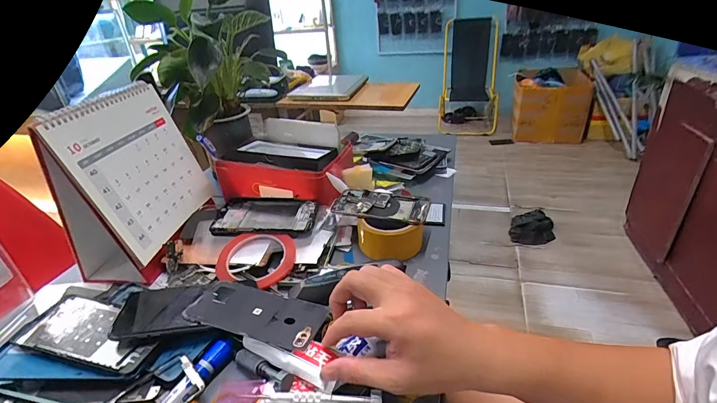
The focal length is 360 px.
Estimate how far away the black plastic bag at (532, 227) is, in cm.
176.8
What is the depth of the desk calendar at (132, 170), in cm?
52.4
